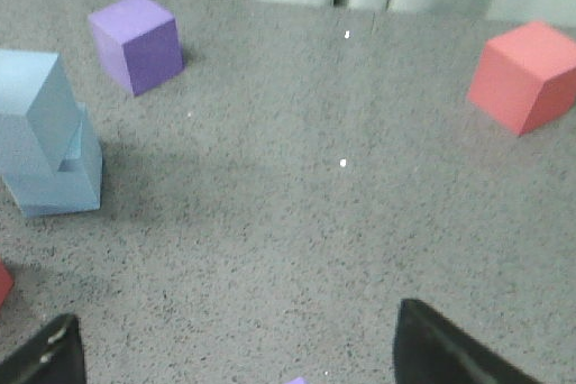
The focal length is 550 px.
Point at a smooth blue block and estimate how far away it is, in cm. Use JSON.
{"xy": [10, 113], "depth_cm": 34.0}
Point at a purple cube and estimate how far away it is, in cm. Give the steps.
Position in the image: (133, 30)
Edges: (119, 2), (158, 84)
Size in the image = √((158 − 119)² + (84 − 2)²) = 91 px
Actual size ≈ 8.3 cm
Distance = focal length × actual size / size in the image = 550 × 8.3 / 91 = 50.2 cm
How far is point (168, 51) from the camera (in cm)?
52.7
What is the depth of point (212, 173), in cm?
46.5
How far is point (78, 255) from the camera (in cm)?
41.6
